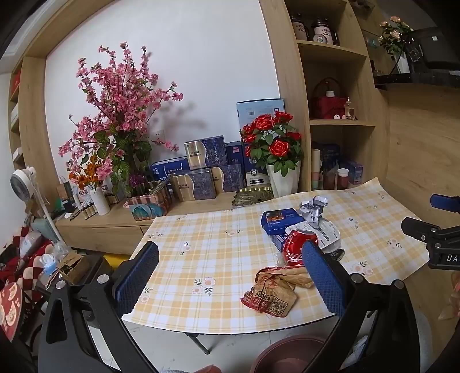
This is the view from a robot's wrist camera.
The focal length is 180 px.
For a two-finger grasp, how wide is the blue box near column 205, row 153? I need it in centimetres. Roughly is fine. Just the number.
21
What's the distance to the crushed red drink can near column 296, row 238 from the camera position? I need it in centimetres. Roughly is fine. Just the number.
42
